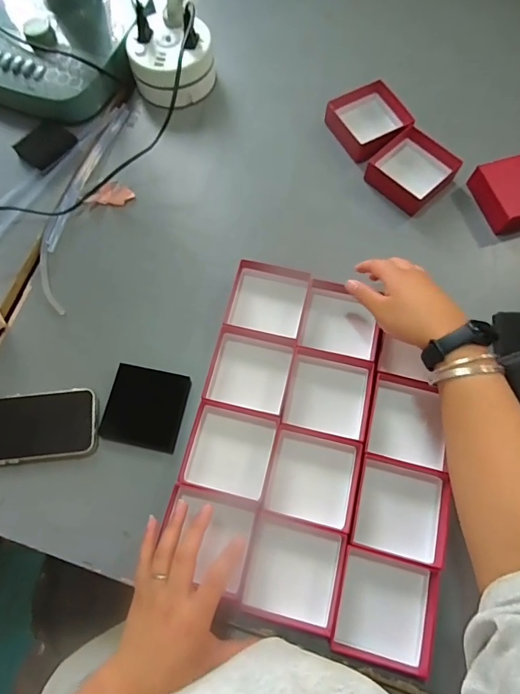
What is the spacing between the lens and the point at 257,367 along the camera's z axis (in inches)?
19.48

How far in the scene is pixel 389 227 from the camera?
558 millimetres

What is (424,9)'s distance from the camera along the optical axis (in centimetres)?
68.6

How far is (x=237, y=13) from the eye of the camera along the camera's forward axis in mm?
680

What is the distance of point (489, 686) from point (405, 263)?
0.354m

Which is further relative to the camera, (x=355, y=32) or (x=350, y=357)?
(x=355, y=32)

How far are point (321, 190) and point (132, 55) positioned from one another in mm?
326

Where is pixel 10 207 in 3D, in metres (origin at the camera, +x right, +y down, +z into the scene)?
(-0.346, -0.193, 0.574)

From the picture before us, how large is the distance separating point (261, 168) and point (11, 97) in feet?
1.242

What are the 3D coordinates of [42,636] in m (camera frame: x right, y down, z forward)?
(-0.279, 0.371, 0.530)

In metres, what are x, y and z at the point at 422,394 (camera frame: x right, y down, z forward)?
(0.179, 0.052, 0.461)

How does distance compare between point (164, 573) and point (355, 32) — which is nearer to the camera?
point (164, 573)

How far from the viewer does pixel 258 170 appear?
1.984ft

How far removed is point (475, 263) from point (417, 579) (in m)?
0.375

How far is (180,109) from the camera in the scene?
24.45 inches

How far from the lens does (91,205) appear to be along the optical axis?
573mm

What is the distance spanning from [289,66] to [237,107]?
104mm

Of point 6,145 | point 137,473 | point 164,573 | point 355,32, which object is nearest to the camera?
point 164,573

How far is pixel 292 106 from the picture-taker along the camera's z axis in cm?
62.1

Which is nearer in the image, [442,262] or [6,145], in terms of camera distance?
[442,262]

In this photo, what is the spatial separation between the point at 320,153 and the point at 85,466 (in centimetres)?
51.7

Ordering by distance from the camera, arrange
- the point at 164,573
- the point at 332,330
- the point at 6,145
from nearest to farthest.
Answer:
the point at 164,573, the point at 332,330, the point at 6,145

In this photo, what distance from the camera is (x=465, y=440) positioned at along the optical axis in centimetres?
35.6
